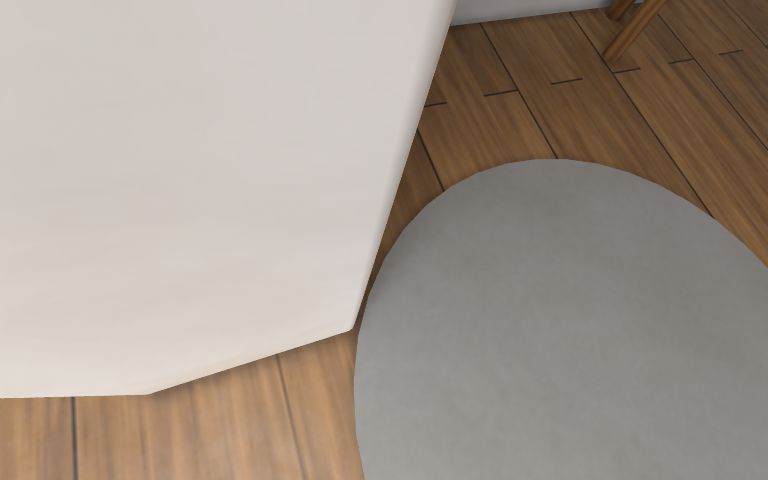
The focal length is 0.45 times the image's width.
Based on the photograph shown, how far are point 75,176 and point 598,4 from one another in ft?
5.940

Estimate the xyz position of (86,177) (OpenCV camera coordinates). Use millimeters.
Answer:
(-119, -25, 146)

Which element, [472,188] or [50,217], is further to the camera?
[472,188]

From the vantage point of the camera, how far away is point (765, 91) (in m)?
1.356

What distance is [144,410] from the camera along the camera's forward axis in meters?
0.724

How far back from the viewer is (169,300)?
0.974 feet

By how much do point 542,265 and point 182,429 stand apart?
0.894m

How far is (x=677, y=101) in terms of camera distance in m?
1.273

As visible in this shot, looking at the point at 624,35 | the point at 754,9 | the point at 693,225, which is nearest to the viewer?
the point at 693,225

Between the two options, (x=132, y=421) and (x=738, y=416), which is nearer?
(x=132, y=421)

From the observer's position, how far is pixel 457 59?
47.73 inches

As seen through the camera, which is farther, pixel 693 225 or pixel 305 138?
pixel 693 225

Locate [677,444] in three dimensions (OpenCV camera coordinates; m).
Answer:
(0.657, 0.458, 0.814)

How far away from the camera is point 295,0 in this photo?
0.356ft

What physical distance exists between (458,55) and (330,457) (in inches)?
47.99

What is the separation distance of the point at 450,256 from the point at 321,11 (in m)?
0.833

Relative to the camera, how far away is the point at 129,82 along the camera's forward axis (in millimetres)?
115

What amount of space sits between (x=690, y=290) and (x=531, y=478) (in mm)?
663

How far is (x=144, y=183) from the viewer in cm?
16.0

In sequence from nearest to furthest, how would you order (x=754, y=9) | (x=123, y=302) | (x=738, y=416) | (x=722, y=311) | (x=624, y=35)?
1. (x=123, y=302)
2. (x=738, y=416)
3. (x=722, y=311)
4. (x=624, y=35)
5. (x=754, y=9)

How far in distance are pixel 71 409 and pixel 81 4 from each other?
35.58 inches

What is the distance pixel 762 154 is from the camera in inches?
48.28

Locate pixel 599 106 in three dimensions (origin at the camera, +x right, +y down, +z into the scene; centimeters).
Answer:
(72.0, -44.6, 121.4)
